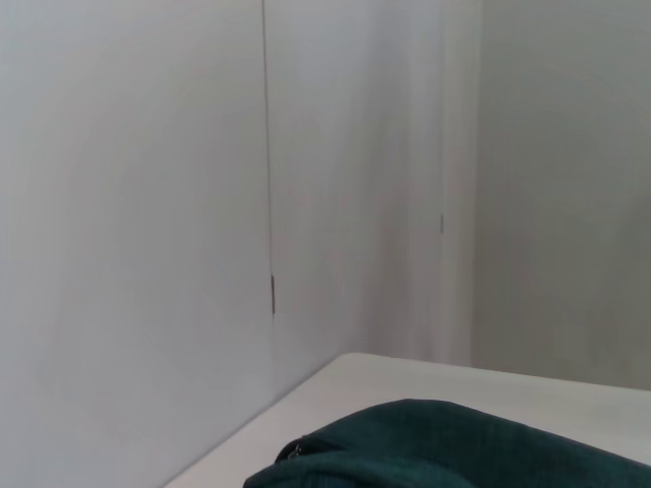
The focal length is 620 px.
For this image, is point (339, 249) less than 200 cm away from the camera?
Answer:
yes
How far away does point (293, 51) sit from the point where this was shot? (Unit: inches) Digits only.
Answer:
27.3
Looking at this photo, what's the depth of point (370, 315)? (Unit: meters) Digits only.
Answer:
0.990
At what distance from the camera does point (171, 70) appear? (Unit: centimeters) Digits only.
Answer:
50.7
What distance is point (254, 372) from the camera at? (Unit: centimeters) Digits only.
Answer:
66.8
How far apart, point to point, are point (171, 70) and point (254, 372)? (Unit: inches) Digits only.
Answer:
12.8
